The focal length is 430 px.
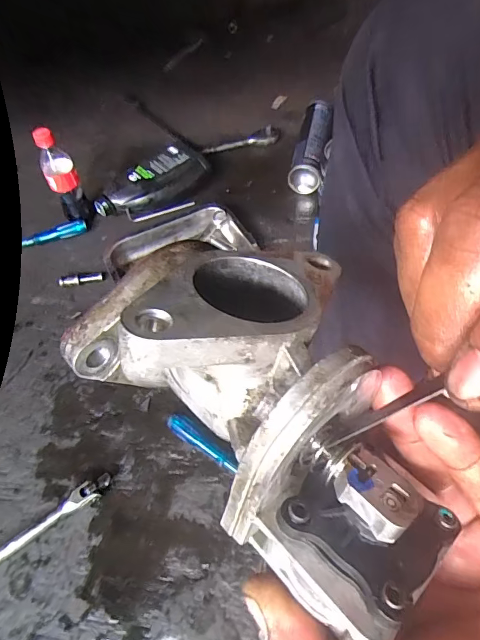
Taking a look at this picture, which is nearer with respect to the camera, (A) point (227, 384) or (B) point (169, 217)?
(A) point (227, 384)

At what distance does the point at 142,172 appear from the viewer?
33.57 inches

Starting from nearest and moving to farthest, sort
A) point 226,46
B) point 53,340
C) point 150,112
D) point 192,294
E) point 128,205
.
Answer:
point 192,294 → point 53,340 → point 128,205 → point 150,112 → point 226,46

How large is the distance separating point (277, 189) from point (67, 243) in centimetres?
43.8

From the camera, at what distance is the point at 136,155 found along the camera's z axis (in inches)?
39.73

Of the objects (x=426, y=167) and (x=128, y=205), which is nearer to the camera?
(x=426, y=167)

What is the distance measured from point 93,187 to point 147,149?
0.158 meters

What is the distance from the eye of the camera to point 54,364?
69.9 cm

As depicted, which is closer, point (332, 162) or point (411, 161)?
point (411, 161)

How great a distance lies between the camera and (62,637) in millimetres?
513

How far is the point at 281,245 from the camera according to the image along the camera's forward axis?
82.5 cm

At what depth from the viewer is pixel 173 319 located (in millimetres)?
120

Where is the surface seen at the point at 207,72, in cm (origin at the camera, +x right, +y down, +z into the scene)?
(-9.2, -70.3, 121.5)

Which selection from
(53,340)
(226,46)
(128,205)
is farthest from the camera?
(226,46)

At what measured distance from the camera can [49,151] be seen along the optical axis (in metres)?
0.757

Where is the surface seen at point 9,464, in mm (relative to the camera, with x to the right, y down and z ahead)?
(-331, 207, 615)

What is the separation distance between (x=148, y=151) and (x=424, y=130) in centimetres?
83.9

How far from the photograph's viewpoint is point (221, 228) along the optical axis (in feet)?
2.762

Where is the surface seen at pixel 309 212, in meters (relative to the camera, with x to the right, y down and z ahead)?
(0.138, -0.215, 0.856)

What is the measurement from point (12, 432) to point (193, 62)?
1062 mm

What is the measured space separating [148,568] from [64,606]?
0.352 feet

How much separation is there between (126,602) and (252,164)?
0.816 m

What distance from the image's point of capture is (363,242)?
1.200ft
